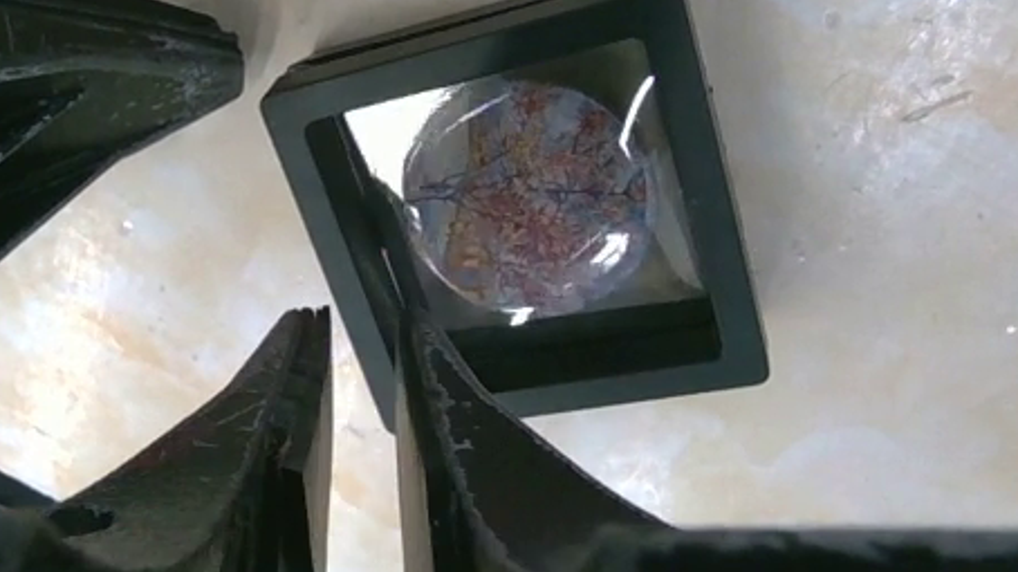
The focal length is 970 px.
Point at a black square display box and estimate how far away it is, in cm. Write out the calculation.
Position in the image: (498, 135)
Opposite edges: (326, 269), (726, 168)
Size in the image = √((726 − 326)² + (269 − 168)²) = 413 px
True size ≈ 6.9 cm
Depth = focal length × true size ÷ size in the image = 970 × 6.9 ÷ 413 = 16.2 cm
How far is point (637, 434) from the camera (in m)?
0.20
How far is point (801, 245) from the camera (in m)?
0.17
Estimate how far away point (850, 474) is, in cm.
18.3
